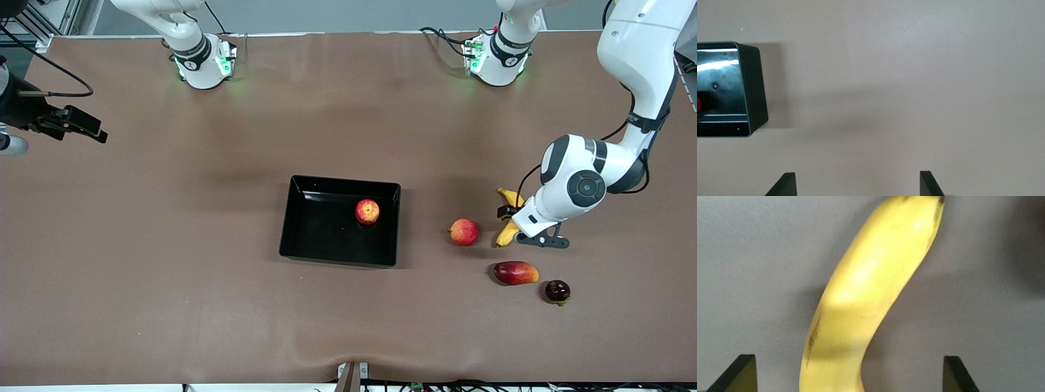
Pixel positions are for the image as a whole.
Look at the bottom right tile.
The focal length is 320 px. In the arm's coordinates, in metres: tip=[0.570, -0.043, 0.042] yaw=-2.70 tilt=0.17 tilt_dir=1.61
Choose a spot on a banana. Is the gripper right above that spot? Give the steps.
Banana: at (859, 330)
Where the gripper would land: (852, 360)
Error right in the image: about 0.006 m
Error up in the image: about 0.019 m
Image right, in the arm's axes = (cos(yaw), sin(yaw)) = (cos(-2.70), sin(-2.70)) = (-0.904, -0.427)
Image up, in the arm's axes = (-sin(yaw), cos(yaw)) = (0.427, -0.904)
Move = error right * image right + error up * image up = 0.006 * (-0.904, -0.427) + 0.019 * (0.427, -0.904) = (0.003, -0.020) m
New position = tip + move = (0.570, -0.043) + (0.003, -0.020) = (0.573, -0.063) m
Length of the move = sqrt(0.003^2 + (-0.020)^2) = 0.02022 m
Lined up (within 0.02 m)? 0.02022 >= 0.02, so no
